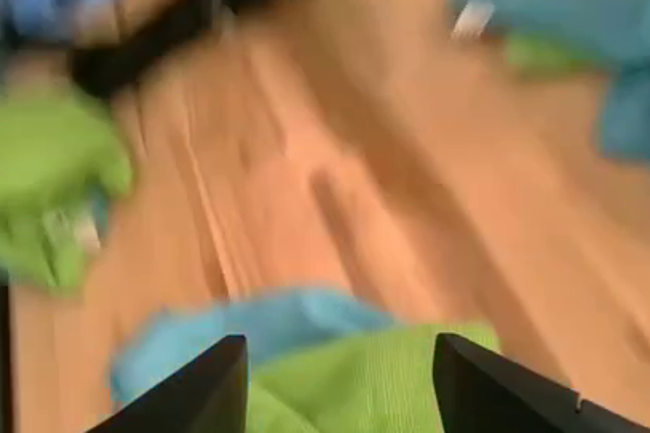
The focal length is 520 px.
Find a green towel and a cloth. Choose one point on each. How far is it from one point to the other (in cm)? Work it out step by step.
Green towel: at (45, 152), depth: about 46.4 cm
Cloth: at (291, 320), depth: about 33.3 cm
Difference across the image: about 26.2 cm
Depth difference = 46.4 - 33.3 = 13.1 cm
Straight-line distance = sqrt(difference across the image^2 + depth difference^2) = sqrt(26.2^2 + 13.1^2) = 29.3 cm
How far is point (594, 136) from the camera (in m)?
0.309
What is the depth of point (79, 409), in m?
0.417
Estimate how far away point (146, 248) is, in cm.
44.8
